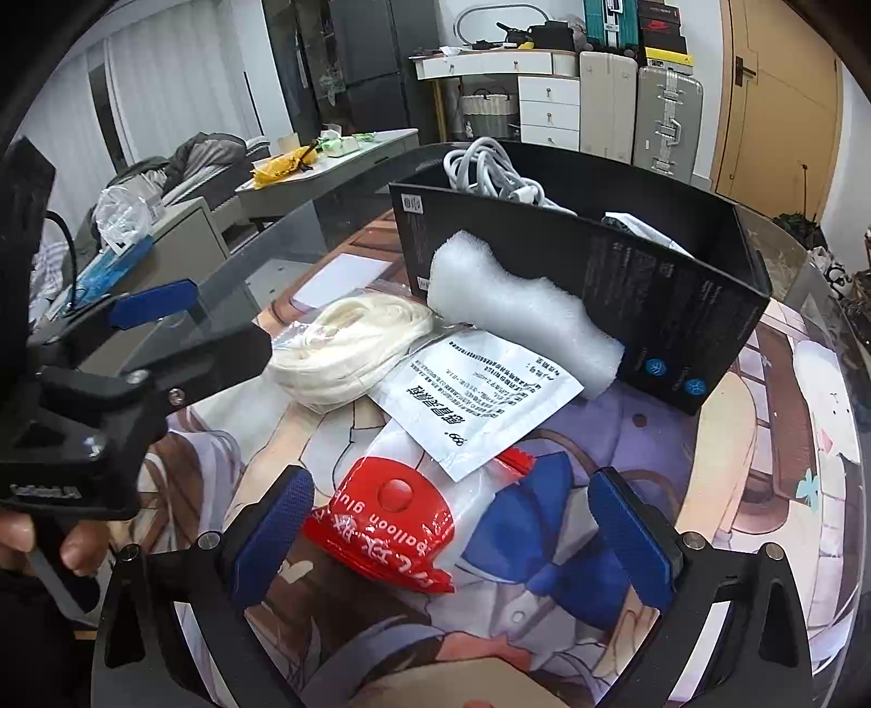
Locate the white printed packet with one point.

column 479, row 392

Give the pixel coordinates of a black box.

column 626, row 283

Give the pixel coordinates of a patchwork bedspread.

not visible

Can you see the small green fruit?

nope

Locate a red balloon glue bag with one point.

column 392, row 523

